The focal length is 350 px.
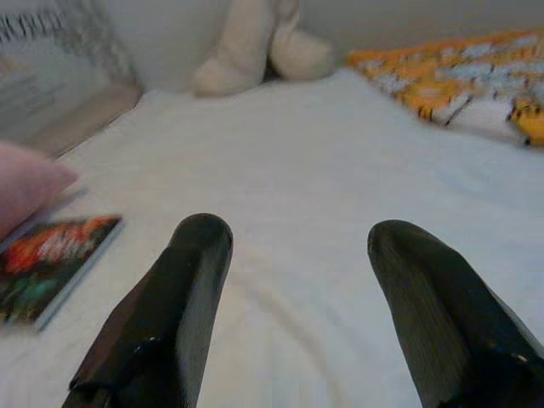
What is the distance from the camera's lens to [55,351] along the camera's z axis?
314mm

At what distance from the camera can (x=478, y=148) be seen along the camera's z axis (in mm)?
546

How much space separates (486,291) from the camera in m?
0.066

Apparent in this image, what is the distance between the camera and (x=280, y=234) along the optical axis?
42.9cm

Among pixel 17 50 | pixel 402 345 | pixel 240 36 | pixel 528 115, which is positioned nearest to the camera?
pixel 402 345

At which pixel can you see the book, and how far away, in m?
(51, 264), 0.416 m

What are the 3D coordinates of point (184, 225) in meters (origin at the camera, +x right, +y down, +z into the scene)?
(-0.026, 0.006, 0.098)

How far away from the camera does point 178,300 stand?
0.063 metres

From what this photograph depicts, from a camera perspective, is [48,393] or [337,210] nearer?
[48,393]

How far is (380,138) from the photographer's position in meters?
0.636

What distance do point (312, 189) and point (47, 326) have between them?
36.2cm

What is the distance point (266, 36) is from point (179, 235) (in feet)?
3.545

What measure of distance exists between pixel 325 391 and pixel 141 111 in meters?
0.989

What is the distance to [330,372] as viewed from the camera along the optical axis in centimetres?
27.1

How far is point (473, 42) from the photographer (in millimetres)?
1128

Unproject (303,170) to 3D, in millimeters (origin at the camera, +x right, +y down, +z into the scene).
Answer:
(49, -56, 571)

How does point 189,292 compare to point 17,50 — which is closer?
point 189,292

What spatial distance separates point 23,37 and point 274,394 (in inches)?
39.29
